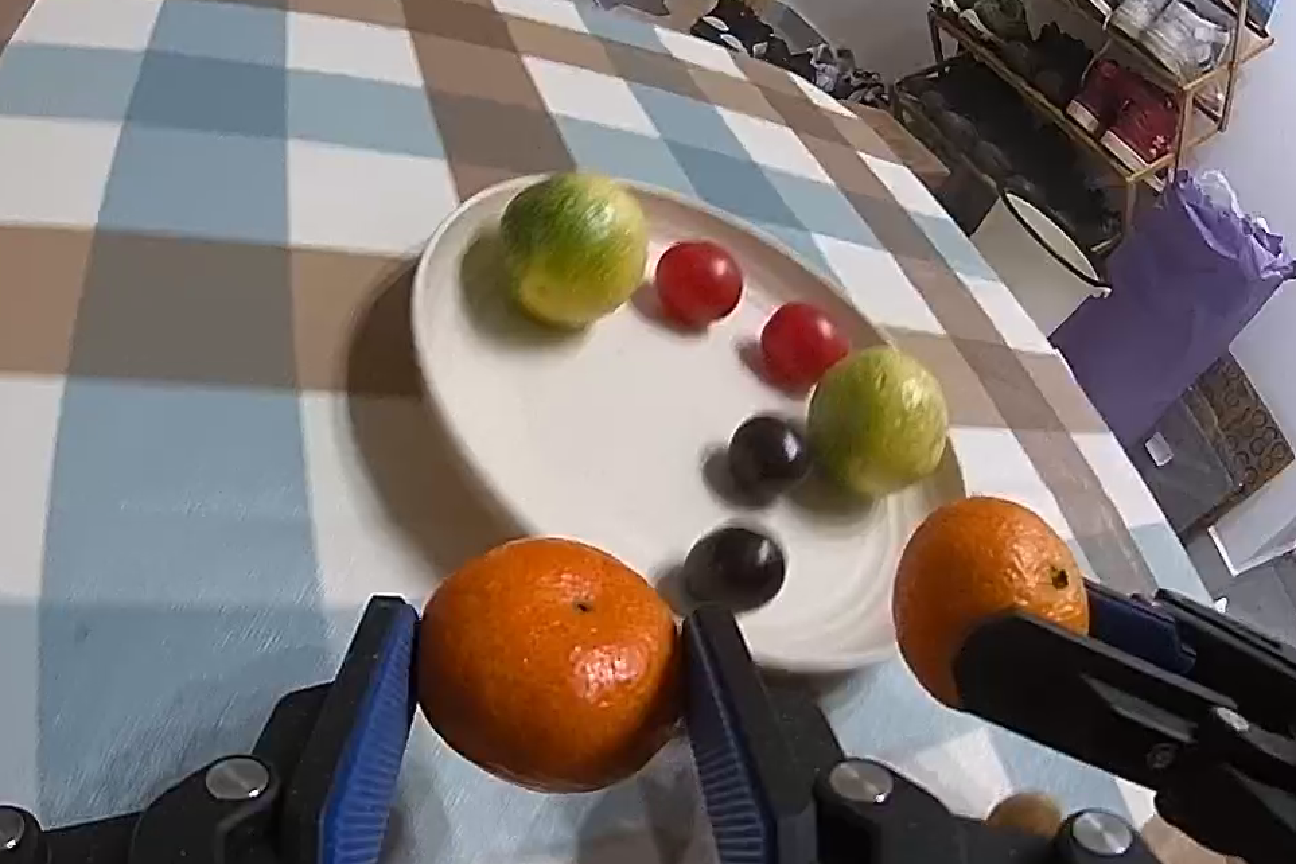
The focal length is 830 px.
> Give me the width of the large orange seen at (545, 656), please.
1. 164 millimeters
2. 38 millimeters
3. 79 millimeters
2
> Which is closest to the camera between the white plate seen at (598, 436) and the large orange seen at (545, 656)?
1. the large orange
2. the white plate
1
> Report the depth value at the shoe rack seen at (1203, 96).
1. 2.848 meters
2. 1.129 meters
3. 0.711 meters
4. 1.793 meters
2
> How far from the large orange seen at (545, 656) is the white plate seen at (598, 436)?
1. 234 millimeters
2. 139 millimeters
2
